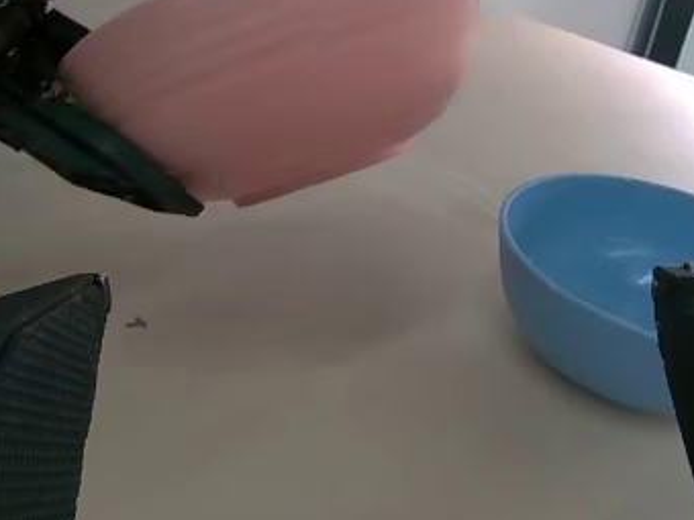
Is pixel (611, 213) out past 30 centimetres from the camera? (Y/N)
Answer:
Y
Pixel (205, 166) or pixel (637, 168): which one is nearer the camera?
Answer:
pixel (205, 166)
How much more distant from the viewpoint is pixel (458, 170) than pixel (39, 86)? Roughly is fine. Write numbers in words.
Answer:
twenty-two centimetres
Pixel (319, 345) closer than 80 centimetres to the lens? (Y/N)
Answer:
Y
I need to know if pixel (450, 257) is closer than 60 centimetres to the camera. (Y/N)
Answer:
Y
